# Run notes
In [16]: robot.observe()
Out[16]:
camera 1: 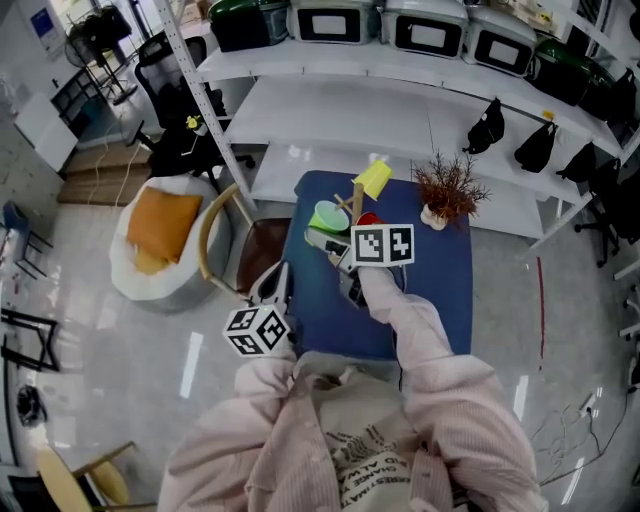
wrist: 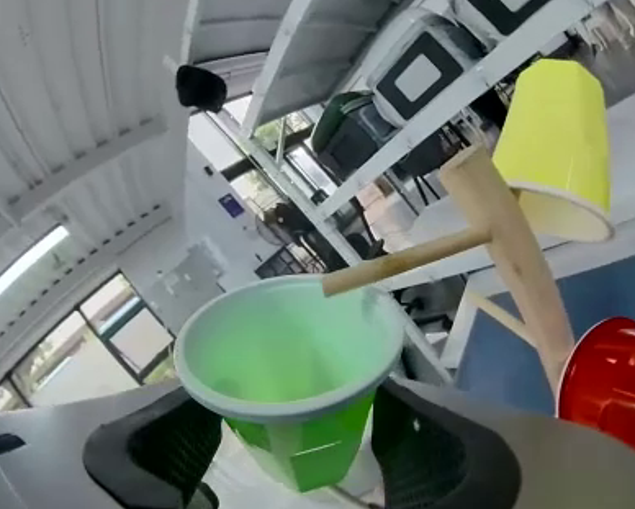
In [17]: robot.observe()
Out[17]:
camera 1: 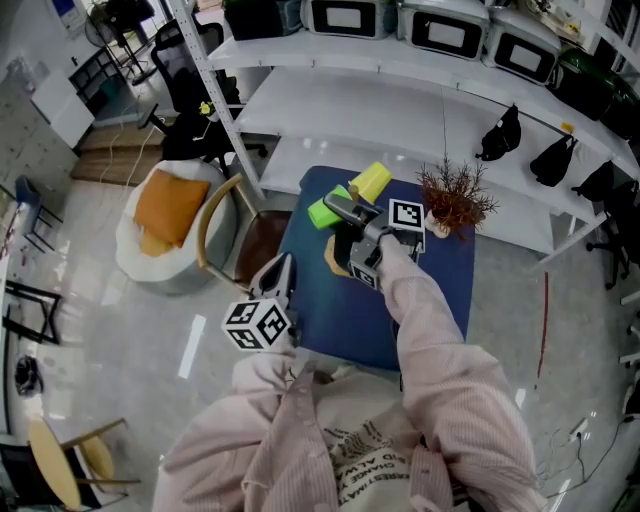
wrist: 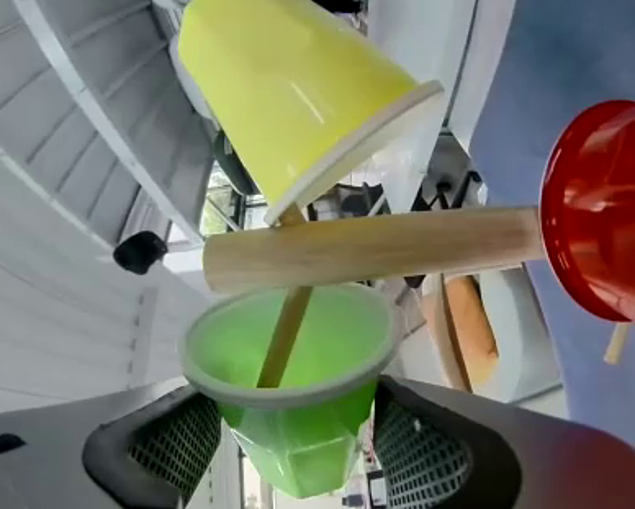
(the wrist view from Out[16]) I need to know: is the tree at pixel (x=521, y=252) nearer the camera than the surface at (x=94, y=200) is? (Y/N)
Y
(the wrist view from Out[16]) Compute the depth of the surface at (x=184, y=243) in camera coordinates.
11.7 ft or so.
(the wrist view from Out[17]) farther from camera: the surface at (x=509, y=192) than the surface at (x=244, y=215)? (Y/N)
N
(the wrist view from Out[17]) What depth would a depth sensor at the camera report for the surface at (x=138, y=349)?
It's 6.5 ft away.
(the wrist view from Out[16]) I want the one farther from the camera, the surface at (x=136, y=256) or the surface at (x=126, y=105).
The surface at (x=136, y=256) lies farther out.
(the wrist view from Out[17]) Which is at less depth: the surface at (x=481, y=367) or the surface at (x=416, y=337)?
The surface at (x=481, y=367) is the nearer one.
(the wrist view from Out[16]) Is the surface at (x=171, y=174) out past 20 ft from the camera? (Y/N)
N
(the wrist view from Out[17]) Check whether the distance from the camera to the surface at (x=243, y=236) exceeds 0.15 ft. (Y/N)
Y
